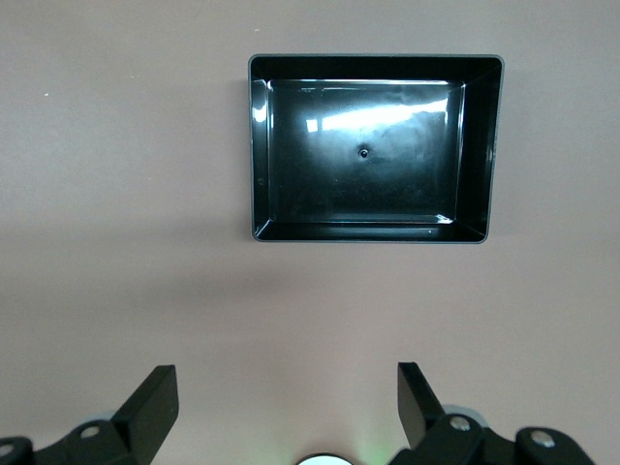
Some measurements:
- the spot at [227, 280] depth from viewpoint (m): 0.627
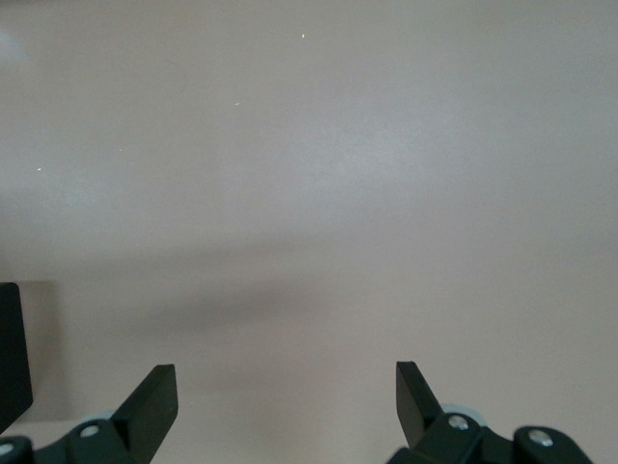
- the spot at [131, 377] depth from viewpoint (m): 0.641
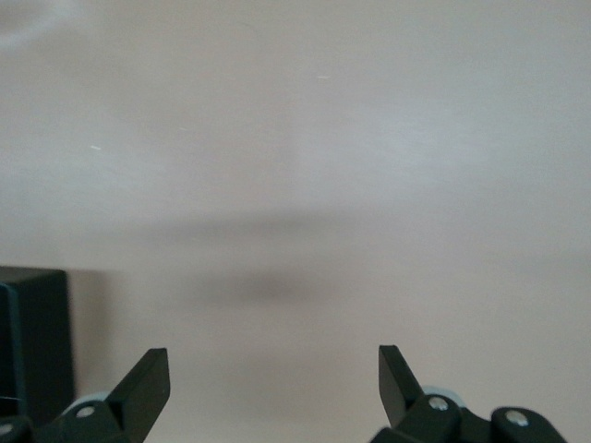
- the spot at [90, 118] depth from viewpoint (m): 0.509
